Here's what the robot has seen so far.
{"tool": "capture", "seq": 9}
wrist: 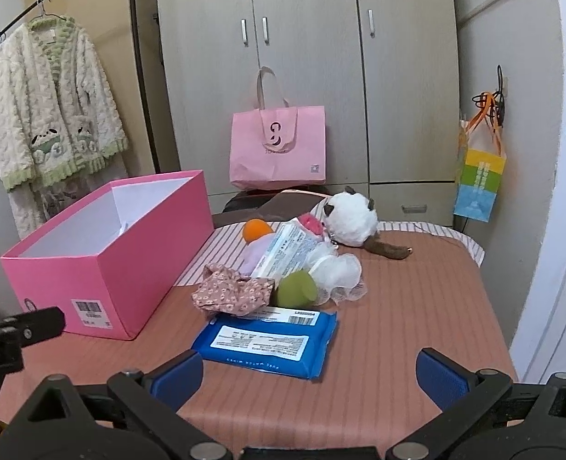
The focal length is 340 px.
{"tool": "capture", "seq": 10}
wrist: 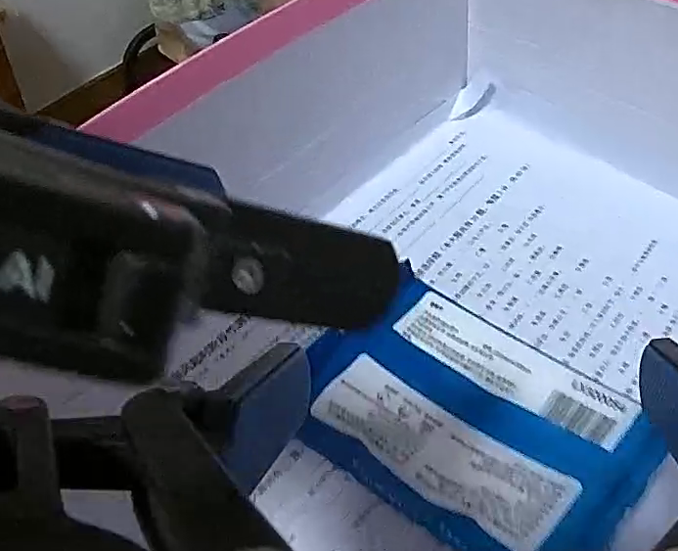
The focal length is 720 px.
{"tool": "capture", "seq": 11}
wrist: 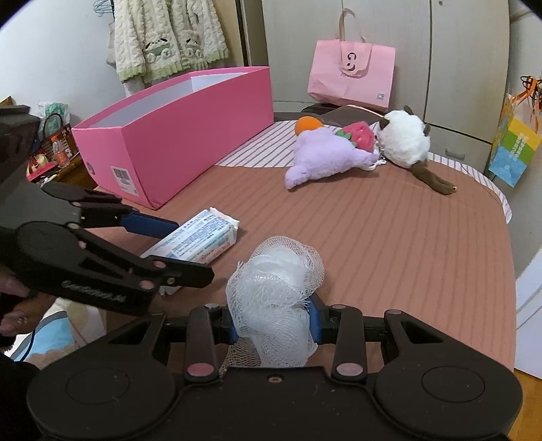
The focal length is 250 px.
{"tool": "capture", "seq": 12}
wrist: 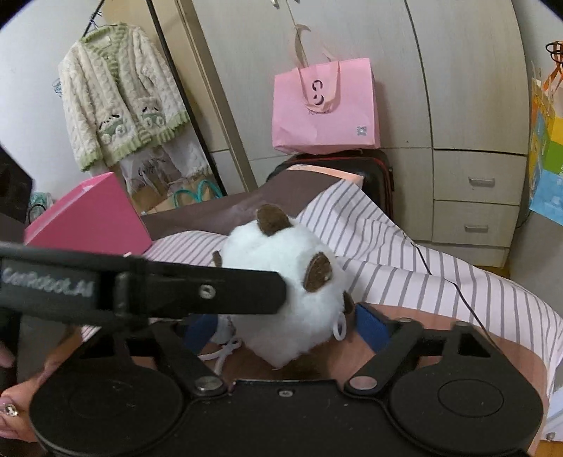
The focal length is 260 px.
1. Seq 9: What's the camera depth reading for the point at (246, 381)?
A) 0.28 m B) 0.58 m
A)
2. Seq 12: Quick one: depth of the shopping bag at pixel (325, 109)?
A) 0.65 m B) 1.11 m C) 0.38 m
A)
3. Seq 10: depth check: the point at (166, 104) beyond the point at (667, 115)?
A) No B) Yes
A)
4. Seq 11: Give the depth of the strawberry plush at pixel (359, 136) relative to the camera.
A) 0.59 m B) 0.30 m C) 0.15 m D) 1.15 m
B)
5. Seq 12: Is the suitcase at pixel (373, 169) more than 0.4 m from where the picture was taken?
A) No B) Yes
B)
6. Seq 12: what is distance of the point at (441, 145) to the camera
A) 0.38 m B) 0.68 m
B)
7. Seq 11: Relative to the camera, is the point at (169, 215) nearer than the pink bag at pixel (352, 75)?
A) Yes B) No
A)
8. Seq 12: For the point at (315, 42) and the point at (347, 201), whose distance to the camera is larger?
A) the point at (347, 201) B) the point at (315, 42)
B)
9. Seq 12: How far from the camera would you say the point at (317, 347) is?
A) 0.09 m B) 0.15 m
B)
